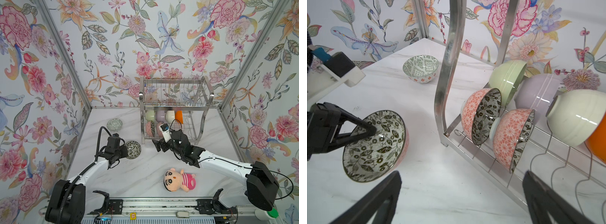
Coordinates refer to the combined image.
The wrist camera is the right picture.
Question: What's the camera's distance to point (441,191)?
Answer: 26.4 centimeters

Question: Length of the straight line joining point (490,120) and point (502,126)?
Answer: 9.8 centimeters

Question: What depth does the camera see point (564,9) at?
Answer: 32.3 centimeters

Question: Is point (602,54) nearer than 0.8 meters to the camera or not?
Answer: yes

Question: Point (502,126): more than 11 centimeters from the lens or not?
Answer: yes

